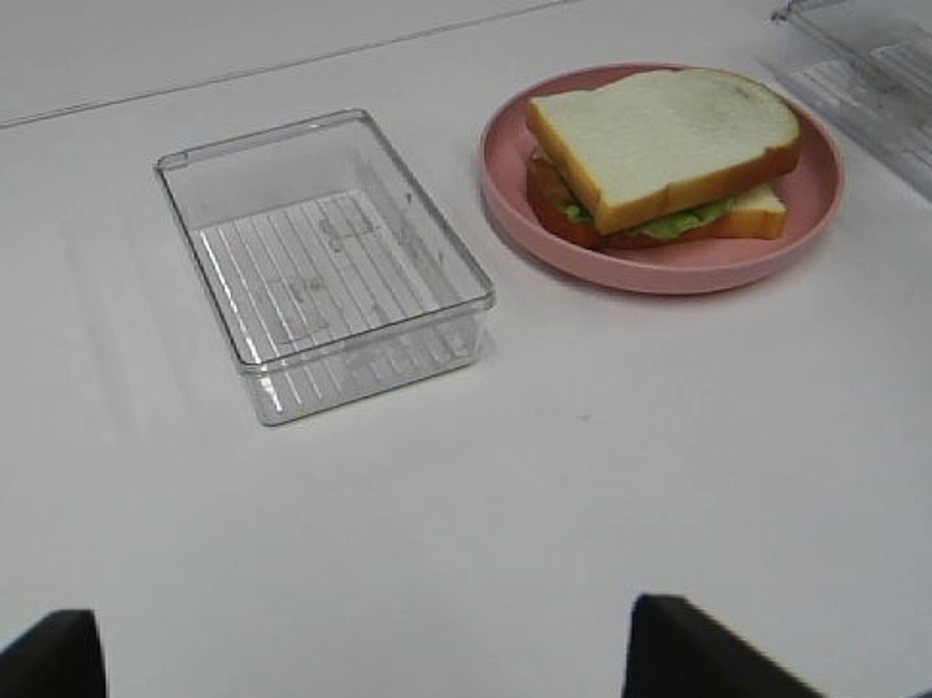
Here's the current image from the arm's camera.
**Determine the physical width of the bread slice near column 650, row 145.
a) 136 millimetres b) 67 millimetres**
a

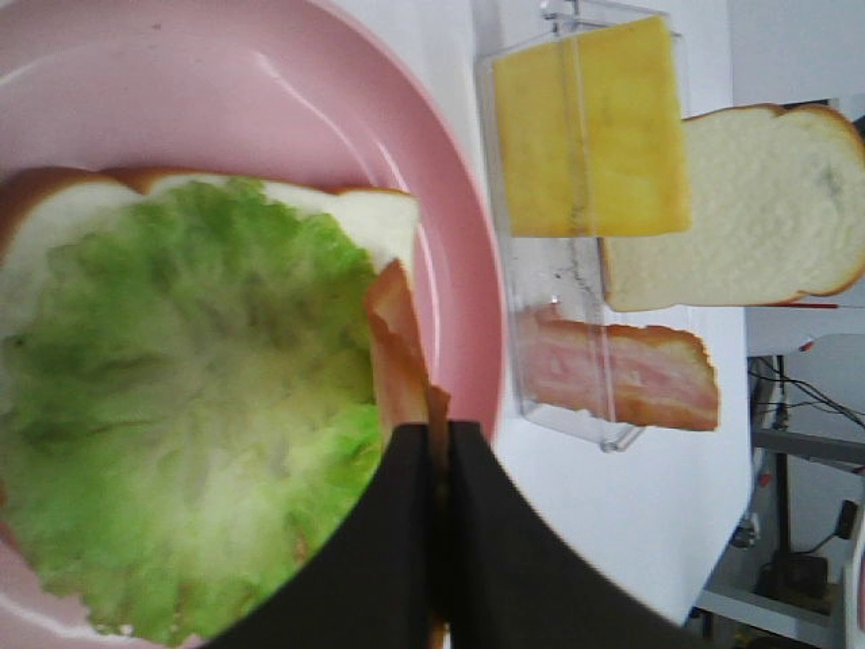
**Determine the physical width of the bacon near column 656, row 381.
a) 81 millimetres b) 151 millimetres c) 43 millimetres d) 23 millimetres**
c

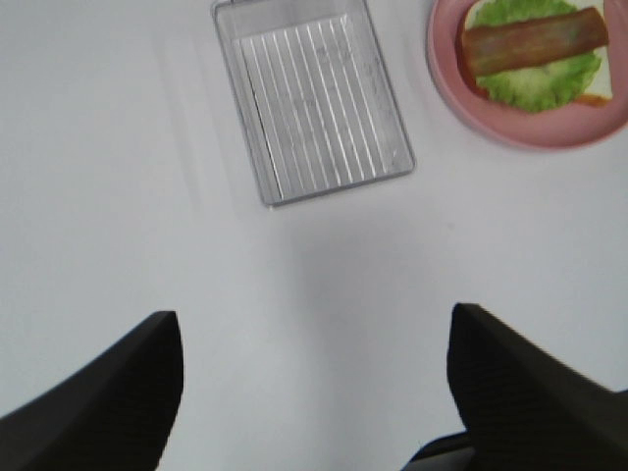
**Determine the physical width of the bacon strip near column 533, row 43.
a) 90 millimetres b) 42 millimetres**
b

